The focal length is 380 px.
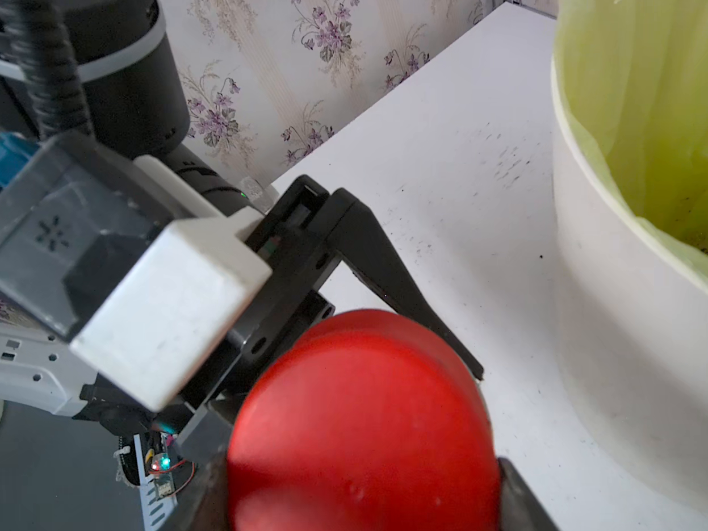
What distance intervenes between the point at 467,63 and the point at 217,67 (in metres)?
0.40

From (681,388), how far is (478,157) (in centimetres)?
43.5

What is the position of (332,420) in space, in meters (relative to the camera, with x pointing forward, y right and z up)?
(0.083, -0.004, -0.031)

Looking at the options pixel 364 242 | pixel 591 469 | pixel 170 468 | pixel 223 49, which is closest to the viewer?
pixel 364 242

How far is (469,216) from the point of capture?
0.49 meters

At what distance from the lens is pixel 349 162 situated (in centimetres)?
61.7

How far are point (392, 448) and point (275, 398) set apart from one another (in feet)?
0.09

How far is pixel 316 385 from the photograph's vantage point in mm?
84

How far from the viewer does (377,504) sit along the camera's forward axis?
0.08 metres

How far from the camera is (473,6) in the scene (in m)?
0.71

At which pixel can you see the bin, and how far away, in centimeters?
(645,335), 13.8 centimeters

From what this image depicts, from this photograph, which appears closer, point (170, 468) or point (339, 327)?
point (339, 327)

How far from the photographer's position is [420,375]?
0.08m

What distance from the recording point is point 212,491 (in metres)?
0.08

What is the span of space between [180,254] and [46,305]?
1.13 inches

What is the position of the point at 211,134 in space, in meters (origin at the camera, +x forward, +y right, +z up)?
(0.627, -0.230, 0.199)

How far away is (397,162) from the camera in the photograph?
57.9 cm

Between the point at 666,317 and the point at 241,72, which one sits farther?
the point at 241,72
